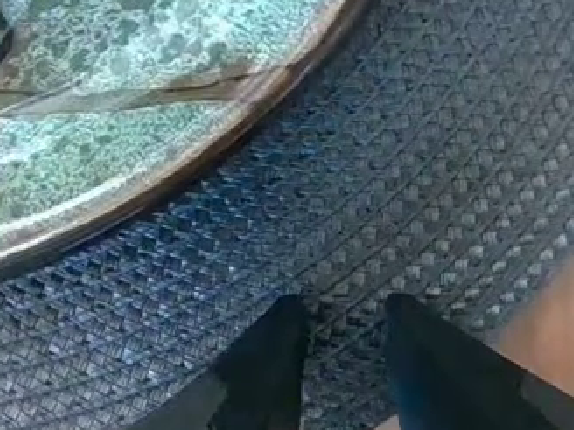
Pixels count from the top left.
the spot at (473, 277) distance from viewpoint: 106 mm
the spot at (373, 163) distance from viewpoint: 107 mm
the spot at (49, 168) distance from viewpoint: 107 mm
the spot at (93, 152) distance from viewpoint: 107 mm
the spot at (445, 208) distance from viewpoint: 106 mm
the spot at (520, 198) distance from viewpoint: 106 mm
